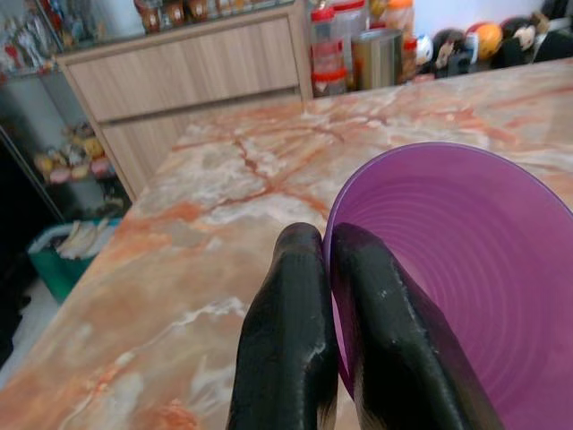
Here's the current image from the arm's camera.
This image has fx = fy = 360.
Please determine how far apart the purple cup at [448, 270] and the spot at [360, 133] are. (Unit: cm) 42.2 cm.
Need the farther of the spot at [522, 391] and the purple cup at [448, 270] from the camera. The purple cup at [448, 270].
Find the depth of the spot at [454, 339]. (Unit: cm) 6.2 cm.
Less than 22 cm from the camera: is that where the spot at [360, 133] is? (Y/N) N.
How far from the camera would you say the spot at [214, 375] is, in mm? 255 mm.
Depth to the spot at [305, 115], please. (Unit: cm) 64.7 cm.
